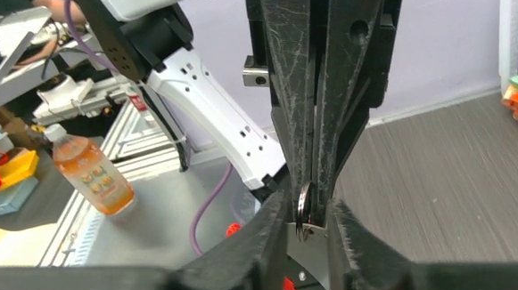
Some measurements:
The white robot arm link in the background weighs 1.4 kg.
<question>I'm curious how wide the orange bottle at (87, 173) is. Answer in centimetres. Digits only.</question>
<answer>8.0</answer>
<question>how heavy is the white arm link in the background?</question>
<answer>The white arm link weighs 1.4 kg.</answer>
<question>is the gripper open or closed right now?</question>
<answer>Closed, or nearly so</answer>
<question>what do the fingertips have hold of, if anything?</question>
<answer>A small, shiny metallic piece</answer>
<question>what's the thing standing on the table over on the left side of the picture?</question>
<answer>It's a clear plastic bottle with a white cap and orange liquid inside.</answer>
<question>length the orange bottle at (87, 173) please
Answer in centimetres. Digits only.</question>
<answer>18.0</answer>
